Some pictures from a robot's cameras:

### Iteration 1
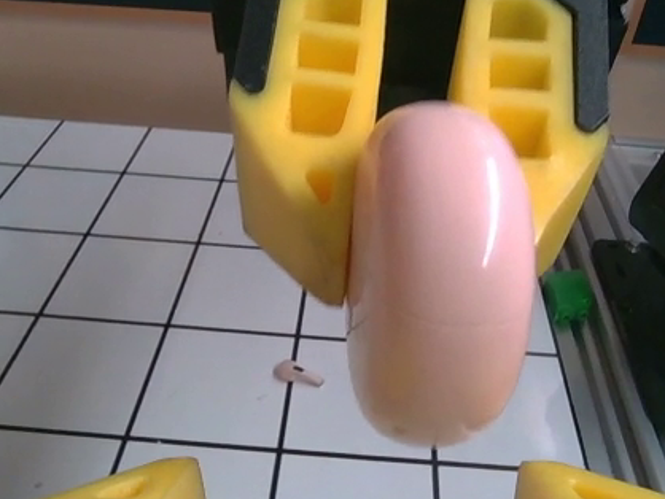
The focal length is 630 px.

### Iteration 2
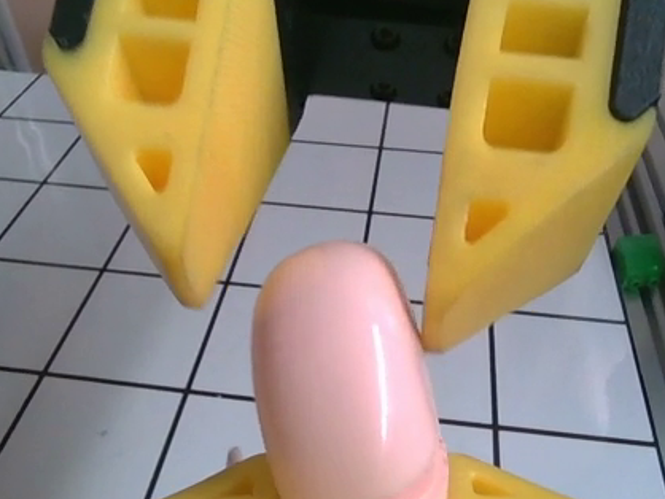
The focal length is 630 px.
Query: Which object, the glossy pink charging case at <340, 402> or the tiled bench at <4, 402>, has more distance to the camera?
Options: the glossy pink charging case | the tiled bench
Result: the tiled bench
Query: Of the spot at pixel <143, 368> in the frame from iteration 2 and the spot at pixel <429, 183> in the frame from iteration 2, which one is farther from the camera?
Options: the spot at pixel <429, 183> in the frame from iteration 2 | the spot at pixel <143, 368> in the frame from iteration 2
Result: the spot at pixel <429, 183> in the frame from iteration 2
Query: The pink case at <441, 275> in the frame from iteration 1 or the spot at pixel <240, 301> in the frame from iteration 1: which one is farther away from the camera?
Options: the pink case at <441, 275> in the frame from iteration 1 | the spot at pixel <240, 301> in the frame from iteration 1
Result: the spot at pixel <240, 301> in the frame from iteration 1
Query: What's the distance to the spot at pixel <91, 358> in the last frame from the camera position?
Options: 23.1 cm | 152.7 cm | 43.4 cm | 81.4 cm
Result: 43.4 cm
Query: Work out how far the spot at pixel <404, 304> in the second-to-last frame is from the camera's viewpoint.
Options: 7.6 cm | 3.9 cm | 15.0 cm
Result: 7.6 cm
